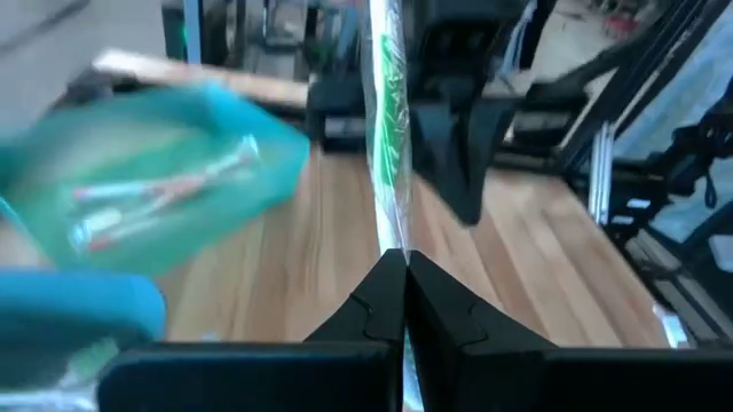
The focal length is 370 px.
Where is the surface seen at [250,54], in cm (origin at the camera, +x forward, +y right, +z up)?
(224.5, -72.1, 94.2)

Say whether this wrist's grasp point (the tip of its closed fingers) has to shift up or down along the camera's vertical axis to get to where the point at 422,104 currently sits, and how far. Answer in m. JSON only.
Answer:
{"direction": "up", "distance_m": 0.087}

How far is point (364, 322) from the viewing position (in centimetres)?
6.5

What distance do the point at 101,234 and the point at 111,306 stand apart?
11.2 centimetres

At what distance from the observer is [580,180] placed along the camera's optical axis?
24.65 inches

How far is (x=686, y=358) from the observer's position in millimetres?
34

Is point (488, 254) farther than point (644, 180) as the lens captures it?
No

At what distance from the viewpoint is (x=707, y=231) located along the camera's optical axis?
186.9cm

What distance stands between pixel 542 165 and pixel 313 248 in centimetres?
43.6

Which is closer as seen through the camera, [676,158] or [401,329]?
[401,329]

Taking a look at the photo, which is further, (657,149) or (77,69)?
(77,69)

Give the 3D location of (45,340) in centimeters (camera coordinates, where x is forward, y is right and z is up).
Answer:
(25.1, -22.2, -9.0)

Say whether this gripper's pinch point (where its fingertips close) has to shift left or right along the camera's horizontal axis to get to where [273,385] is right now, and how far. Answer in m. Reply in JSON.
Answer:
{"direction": "left", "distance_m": 0.019}

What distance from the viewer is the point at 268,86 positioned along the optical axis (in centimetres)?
63.7

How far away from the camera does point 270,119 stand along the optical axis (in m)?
0.441

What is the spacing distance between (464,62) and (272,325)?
25.8 centimetres

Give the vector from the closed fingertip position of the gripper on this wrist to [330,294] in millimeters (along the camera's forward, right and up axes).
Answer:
(247, -47, -63)

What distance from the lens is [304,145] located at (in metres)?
0.421

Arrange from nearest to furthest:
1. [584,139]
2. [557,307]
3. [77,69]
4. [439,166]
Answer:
1. [439,166]
2. [557,307]
3. [584,139]
4. [77,69]

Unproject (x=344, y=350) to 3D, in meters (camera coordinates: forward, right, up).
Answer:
(0.035, -0.002, -0.014)

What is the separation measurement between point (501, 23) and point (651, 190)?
63.8cm

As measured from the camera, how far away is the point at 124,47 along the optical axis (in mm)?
2466

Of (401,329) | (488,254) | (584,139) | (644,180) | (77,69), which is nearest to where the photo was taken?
(401,329)

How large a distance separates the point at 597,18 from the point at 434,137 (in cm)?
491.0

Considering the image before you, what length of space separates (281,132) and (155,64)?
319mm

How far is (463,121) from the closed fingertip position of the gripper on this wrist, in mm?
159

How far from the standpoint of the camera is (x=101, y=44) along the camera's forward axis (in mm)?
2431
